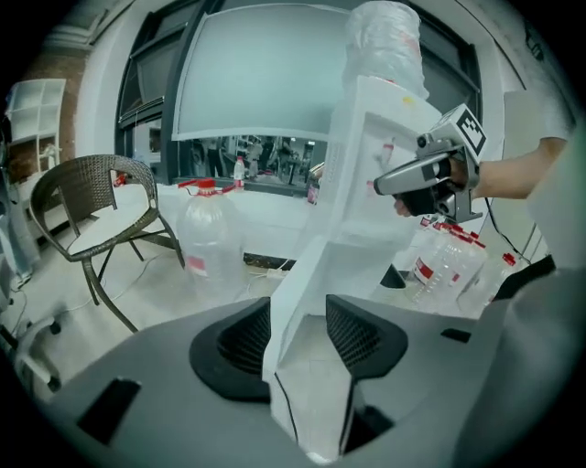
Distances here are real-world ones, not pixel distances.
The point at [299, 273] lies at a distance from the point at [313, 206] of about 61.0 cm.
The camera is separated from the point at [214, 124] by 76.9 cm.
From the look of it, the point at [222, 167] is 98.0 cm from the camera.
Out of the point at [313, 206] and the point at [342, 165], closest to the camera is the point at [342, 165].
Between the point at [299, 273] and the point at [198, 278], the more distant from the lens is the point at [198, 278].
